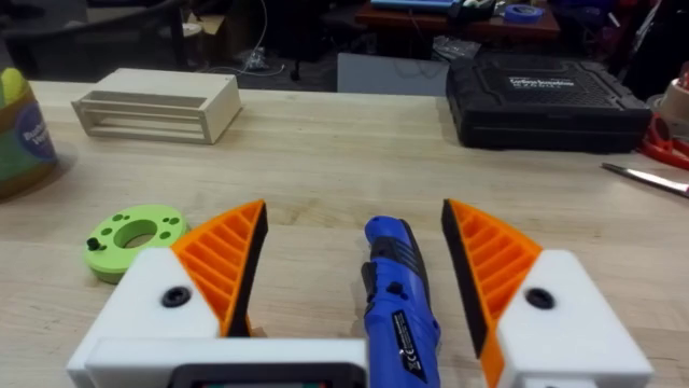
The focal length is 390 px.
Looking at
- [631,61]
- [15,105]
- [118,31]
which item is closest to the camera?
[15,105]

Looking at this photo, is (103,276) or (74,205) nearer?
(103,276)

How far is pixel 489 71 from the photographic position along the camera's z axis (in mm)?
564

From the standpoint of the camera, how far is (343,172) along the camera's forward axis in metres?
0.477

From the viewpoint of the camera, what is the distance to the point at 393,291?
296 millimetres

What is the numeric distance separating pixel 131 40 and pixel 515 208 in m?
1.103

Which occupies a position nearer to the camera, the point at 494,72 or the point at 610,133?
the point at 610,133

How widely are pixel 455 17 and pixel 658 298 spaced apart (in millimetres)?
1133

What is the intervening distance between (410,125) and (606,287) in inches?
12.36

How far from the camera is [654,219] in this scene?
0.414 m

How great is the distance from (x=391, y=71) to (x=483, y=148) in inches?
41.81

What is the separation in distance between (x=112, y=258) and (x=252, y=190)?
15.5cm

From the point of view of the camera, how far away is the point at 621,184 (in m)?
0.458

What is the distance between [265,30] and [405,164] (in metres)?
2.887

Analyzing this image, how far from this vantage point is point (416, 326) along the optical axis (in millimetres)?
273

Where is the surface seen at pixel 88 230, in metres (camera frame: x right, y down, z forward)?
(-0.264, 0.042, 0.399)

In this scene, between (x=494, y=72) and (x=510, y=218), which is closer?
(x=510, y=218)

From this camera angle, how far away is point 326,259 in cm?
37.1

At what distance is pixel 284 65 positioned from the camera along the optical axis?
9.953ft

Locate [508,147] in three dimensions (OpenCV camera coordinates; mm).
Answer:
(208, -54, 513)

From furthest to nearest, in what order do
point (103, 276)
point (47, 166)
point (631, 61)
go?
point (631, 61) → point (47, 166) → point (103, 276)

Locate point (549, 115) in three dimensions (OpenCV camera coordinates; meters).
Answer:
(0.247, -0.089, 0.483)

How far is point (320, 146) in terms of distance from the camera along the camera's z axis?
0.522 metres
